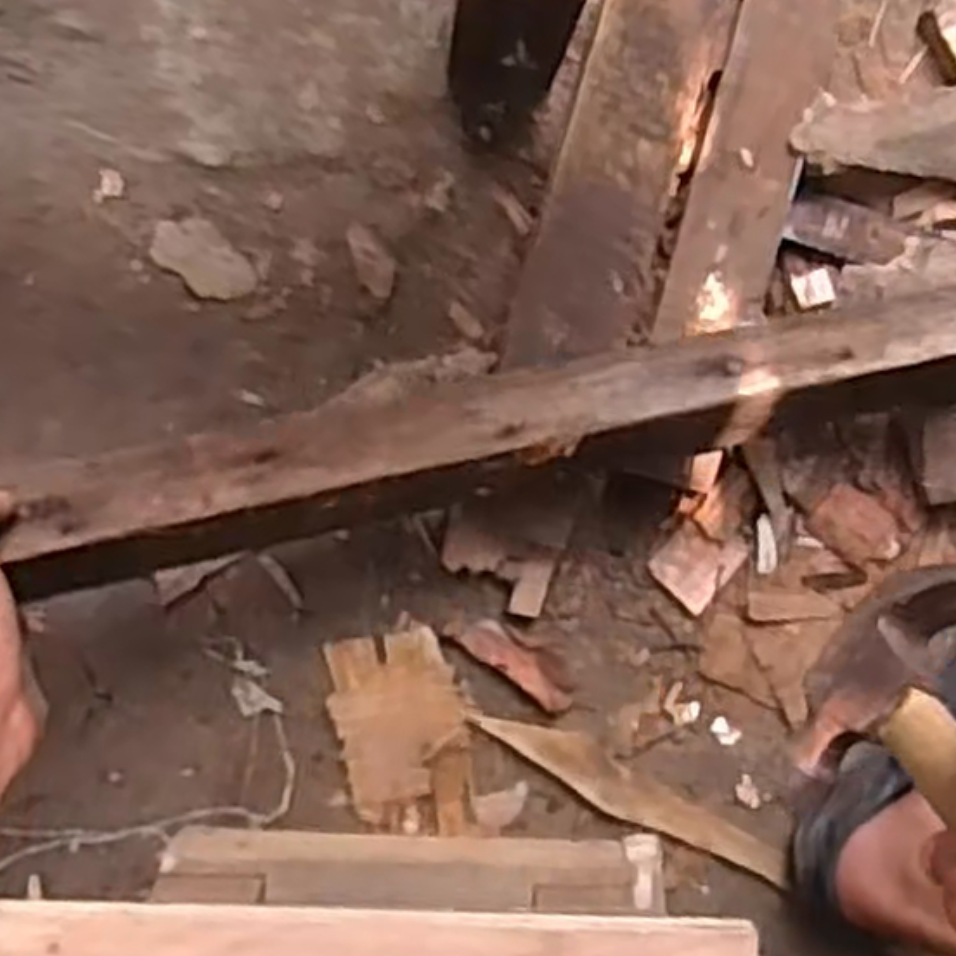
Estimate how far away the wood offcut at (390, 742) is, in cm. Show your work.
Opposite edges: (398, 627), (445, 835)
True size ≈ 11.9 cm
Size in the image = √((445 − 398)² + (835 − 627)²) = 213 px
Focal length ≈ 1320 px
Distance = focal length × true size / size in the image = 1320 × 11.9 / 213 = 73.7 cm
